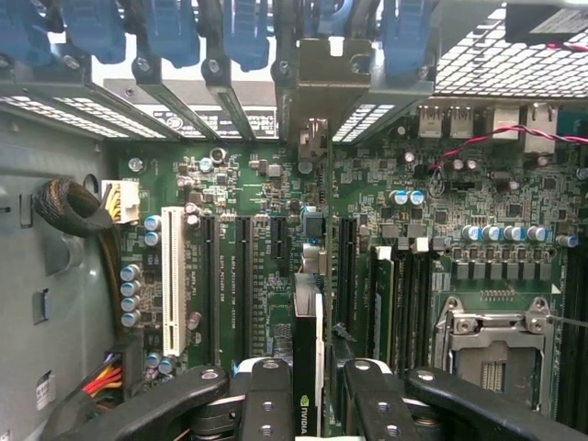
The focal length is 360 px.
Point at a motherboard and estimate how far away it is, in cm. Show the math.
Location: (437, 264)
Endpoints: (123, 236), (565, 273)
Size in pixels = sqrt((565 - 123)^2 + (273 - 236)^2) = 444 px
Real size: about 27.3 cm
Distance from the camera = focal length * real size / size in pixels = 360 * 27.3 / 444 = 22.1 cm
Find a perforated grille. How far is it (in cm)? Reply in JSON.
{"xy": [484, 64], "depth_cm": 13.7}
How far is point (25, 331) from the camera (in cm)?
14.9
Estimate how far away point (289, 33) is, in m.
0.100
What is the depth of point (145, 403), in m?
0.085
